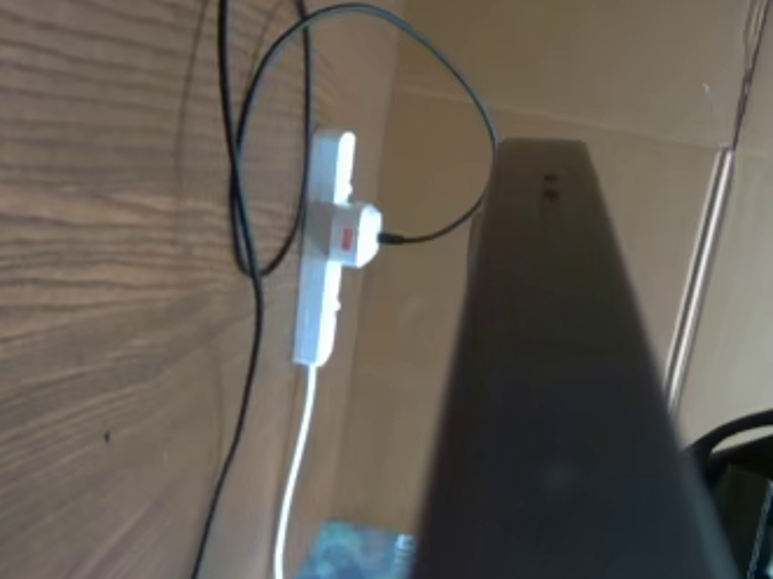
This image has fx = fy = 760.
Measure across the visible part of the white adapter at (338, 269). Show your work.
Physical size ≈ 20.0 cm
Edge pixels: (330, 353), (351, 135)
Size in pixels = sqrt((351 - 330)^2 + (353 - 135)^2) = 219 px
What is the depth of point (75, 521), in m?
0.327
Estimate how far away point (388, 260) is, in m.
1.020
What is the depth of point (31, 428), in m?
0.282
